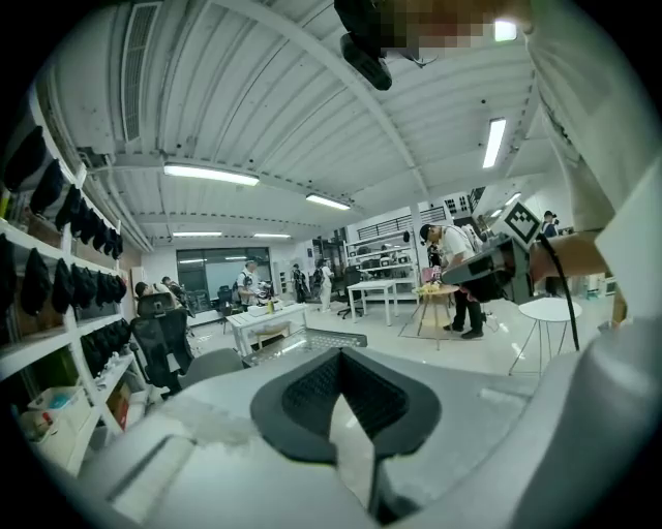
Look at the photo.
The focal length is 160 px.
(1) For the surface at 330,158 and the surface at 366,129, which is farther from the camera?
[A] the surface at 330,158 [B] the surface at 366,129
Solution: A
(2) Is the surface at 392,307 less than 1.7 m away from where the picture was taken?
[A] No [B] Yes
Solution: A
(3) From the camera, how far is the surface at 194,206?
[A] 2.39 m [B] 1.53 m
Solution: A
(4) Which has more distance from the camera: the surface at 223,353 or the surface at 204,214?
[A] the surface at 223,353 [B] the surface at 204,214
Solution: B
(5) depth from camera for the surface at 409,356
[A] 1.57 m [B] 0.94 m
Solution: A
